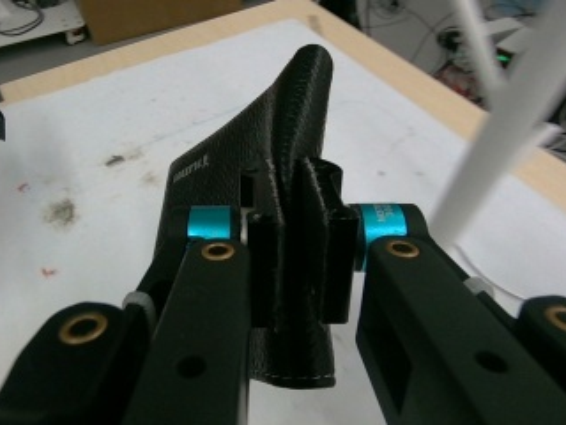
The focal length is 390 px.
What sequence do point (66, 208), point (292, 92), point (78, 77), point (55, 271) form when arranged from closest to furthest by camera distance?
1. point (292, 92)
2. point (55, 271)
3. point (66, 208)
4. point (78, 77)

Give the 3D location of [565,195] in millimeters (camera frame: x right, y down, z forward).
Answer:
(241, -14, 345)

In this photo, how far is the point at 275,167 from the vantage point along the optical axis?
0.118 m

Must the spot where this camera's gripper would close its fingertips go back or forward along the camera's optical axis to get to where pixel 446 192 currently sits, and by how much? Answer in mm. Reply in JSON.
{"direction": "forward", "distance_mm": 102}

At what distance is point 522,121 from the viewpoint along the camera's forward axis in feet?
0.553

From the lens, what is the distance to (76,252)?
0.276 meters

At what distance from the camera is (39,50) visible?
67.47 inches

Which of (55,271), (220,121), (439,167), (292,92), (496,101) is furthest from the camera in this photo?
(220,121)

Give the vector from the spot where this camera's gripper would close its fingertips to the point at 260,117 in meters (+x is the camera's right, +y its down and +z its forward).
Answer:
(-0.009, -0.040, 0.024)

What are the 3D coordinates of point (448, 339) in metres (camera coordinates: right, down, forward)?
(0.023, 0.018, 0.055)

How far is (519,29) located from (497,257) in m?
1.655

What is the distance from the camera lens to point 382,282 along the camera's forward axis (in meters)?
0.072

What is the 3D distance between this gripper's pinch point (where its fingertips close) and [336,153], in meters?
0.248

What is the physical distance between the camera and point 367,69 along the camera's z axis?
434mm

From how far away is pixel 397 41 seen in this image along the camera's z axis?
177.9 centimetres

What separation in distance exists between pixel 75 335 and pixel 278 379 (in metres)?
0.062

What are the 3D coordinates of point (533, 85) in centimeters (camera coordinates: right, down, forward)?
(9.7, -4.9, 15.6)

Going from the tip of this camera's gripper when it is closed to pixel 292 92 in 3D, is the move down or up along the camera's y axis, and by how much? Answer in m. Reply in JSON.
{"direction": "up", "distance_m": 0.048}

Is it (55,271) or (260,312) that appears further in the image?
(55,271)

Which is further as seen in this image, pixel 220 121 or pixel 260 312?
pixel 220 121

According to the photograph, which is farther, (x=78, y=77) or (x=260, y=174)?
(x=78, y=77)

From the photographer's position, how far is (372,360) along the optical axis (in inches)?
3.15

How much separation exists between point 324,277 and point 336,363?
16.2 centimetres

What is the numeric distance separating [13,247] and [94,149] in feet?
0.371

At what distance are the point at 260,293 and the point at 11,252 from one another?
27.0cm

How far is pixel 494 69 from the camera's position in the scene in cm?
17.4

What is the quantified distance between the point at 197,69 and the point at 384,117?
0.699ft
